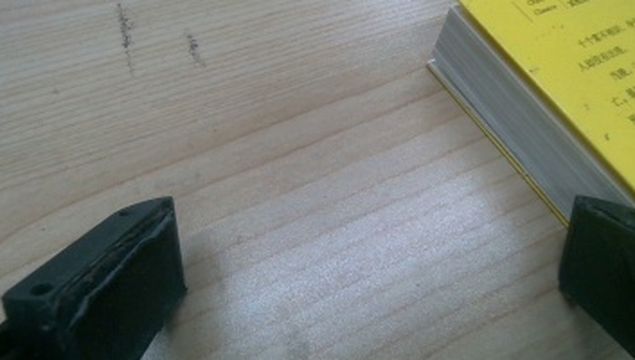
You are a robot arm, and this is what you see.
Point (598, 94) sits 0.091 metres from the camera.
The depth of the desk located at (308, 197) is 0.106 metres.
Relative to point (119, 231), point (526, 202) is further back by 0.033 metres.
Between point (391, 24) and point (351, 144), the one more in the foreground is point (351, 144).
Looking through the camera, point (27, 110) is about 0.124 metres away.
